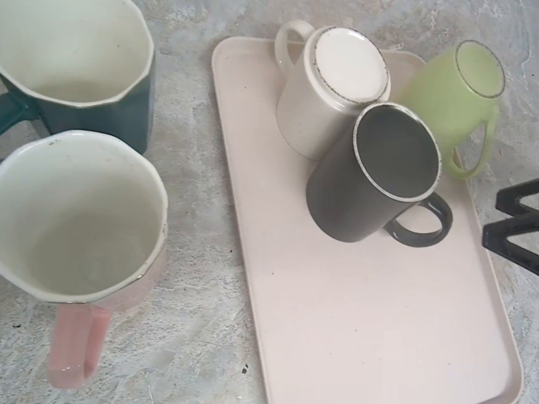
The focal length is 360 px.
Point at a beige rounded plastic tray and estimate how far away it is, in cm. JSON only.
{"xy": [391, 358], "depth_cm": 33.8}
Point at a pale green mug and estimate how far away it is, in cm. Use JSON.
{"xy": [452, 91], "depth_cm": 32.0}
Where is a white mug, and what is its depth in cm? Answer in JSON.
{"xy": [338, 77], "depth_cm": 29.5}
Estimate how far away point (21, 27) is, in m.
0.199
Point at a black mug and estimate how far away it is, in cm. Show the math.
Position in the image: (377, 174)
Edges: (315, 168), (439, 177)
Size in the image = √((439 - 315)² + (177 - 168)²) = 124 px
Physical size ≈ 10.3 cm
Depth = focal length · physical size / size in the image = 360 · 10.3 / 124 = 29.9 cm
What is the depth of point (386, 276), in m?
0.359
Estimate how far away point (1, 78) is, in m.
0.185
